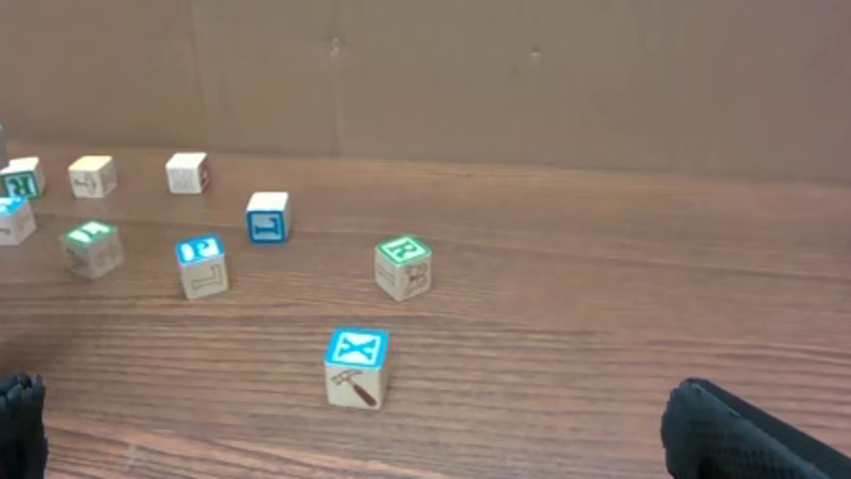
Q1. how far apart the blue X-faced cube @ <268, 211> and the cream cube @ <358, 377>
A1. ~19.4 cm

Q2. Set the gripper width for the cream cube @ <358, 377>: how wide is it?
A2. ~3.2 cm

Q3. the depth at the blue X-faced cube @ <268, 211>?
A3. ~48.5 cm

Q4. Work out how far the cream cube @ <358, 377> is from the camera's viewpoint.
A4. ~32.3 cm

